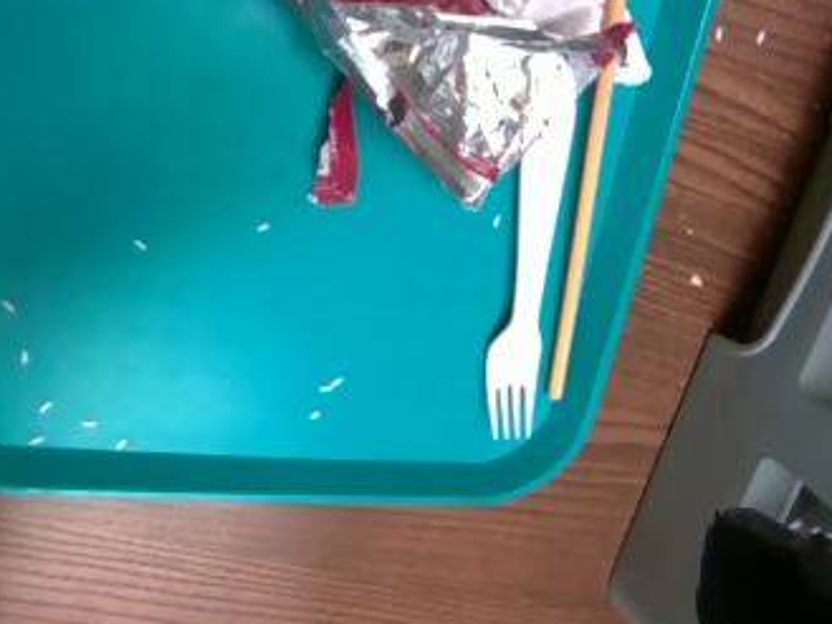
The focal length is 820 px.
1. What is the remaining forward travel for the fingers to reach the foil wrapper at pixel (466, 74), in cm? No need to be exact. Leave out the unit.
22
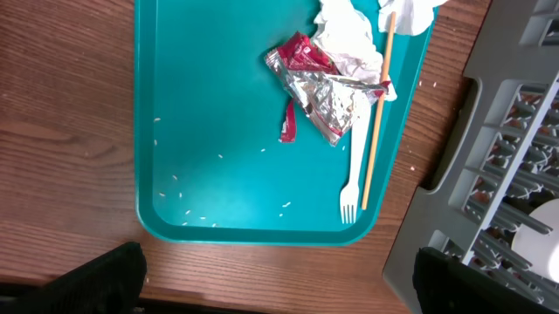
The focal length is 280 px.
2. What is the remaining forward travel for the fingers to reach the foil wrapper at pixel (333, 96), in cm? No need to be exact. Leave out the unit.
22
